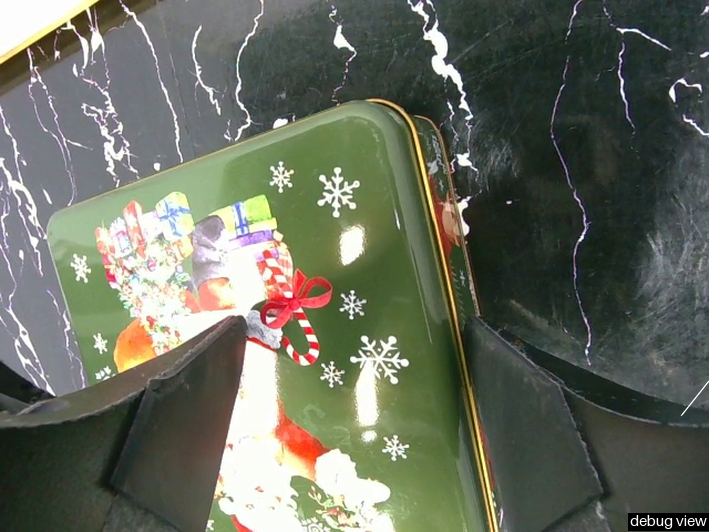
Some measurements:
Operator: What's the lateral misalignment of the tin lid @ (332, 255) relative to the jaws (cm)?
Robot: left 0.6 centimetres
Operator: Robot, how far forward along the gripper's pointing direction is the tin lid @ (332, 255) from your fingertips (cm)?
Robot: ~0.6 centimetres
